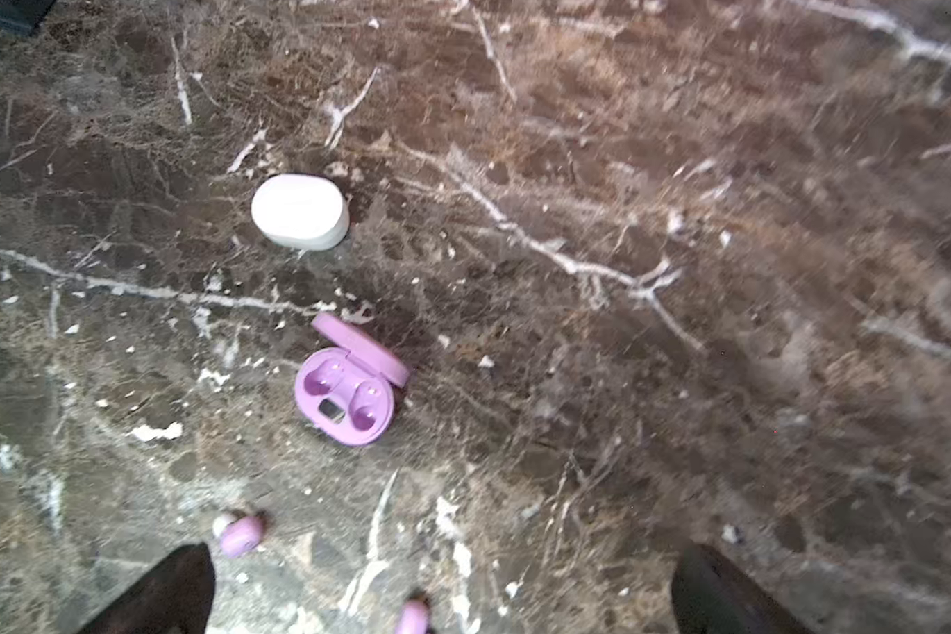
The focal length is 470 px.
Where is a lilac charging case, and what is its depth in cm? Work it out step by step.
Location: (345, 376)
Endpoints: (304, 362), (393, 407)
Size in the image = sqrt((393 - 304)^2 + (407 - 362)^2) = 100 px
Actual size: about 5.7 cm
Distance from the camera = focal length * actual size / size in the image = 470 * 5.7 / 100 = 26.8 cm
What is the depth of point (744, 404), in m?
0.258
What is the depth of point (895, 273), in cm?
27.2
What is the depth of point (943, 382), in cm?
25.3
